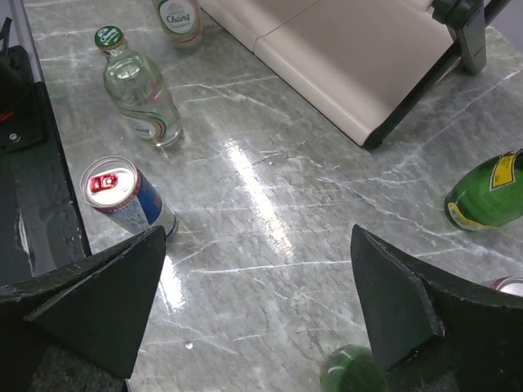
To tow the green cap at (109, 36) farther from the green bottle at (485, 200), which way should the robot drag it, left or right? left
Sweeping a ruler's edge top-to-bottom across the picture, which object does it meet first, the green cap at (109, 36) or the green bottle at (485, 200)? the green cap
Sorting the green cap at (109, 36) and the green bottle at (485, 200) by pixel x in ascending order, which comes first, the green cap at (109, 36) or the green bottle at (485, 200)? the green cap
